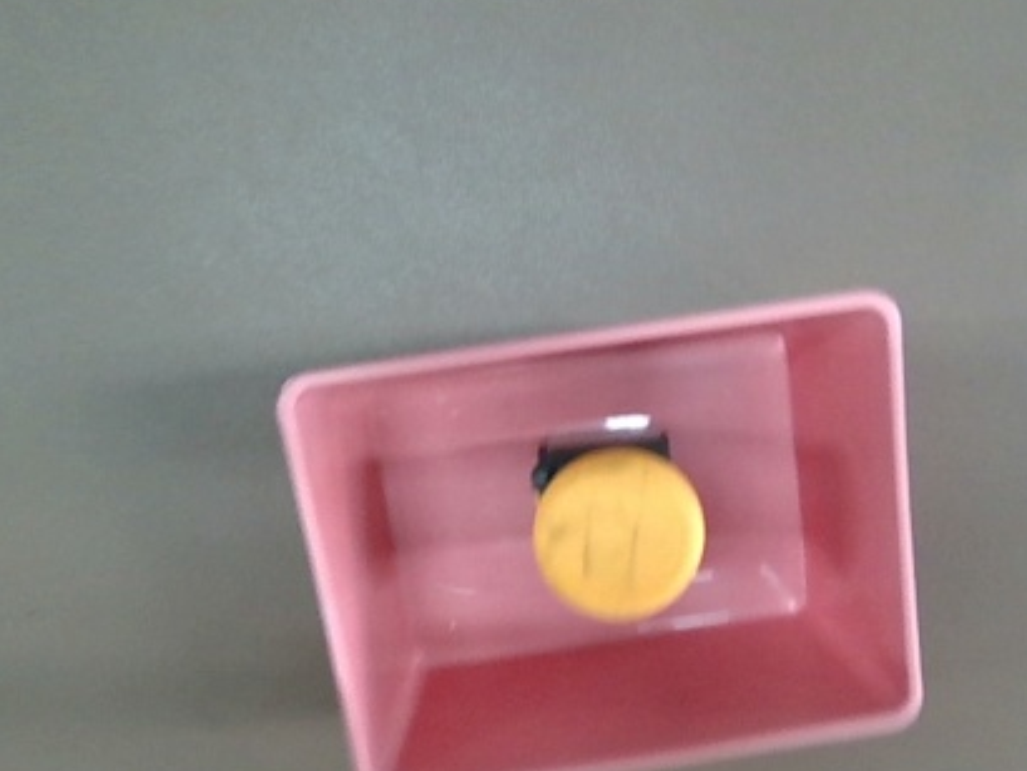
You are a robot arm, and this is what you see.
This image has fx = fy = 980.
What's the depth to the yellow button seen at (621, 536) in cm? Answer in JSON.
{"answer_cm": 21.9}
gripper aperture needed for the yellow button seen at (621, 536) in cm? Answer in JSON.
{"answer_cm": 3.8}
Let me know the depth of the pink bin seen at (475, 686). [cm] Answer in JSON.
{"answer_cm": 29.2}
